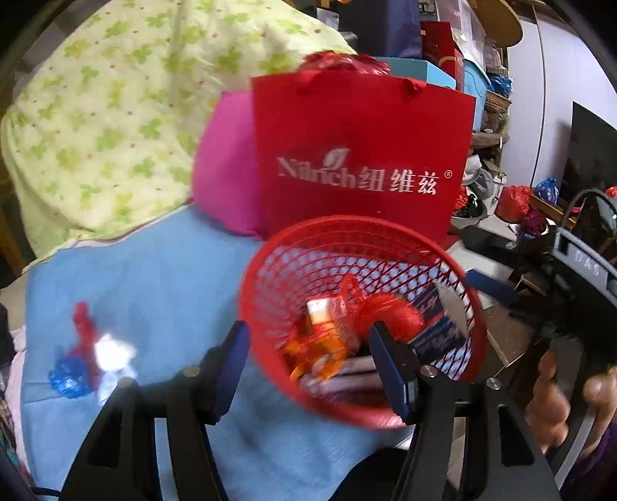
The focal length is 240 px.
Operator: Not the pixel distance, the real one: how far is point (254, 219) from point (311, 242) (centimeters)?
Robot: Close to 24.1 cm.
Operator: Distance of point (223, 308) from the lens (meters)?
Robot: Close to 0.354 m.
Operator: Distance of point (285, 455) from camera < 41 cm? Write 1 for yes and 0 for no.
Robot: 1
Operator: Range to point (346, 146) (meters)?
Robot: Roughly 0.288 m from the viewpoint.
